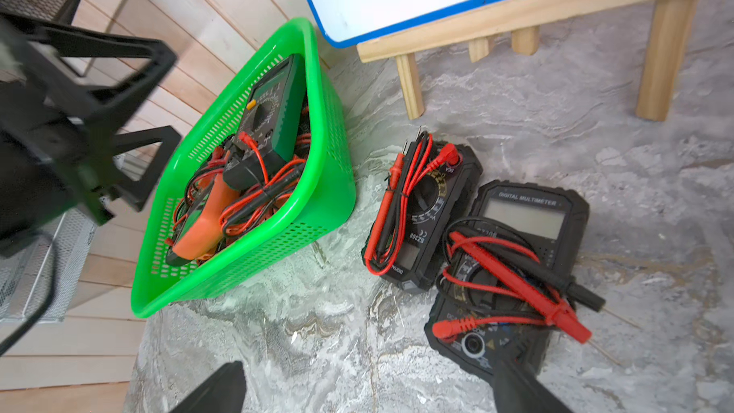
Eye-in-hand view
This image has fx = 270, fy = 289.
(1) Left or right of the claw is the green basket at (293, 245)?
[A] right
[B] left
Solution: B
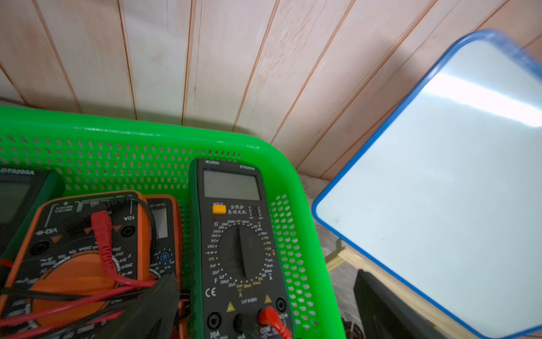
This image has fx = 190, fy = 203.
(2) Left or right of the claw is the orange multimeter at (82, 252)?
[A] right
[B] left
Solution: B
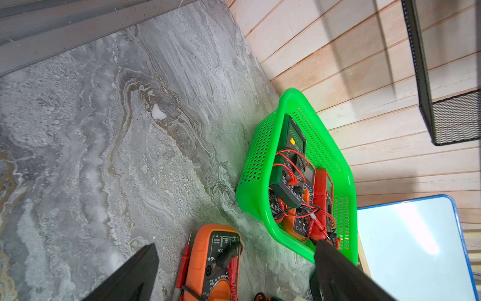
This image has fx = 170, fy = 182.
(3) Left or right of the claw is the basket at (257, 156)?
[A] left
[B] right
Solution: B
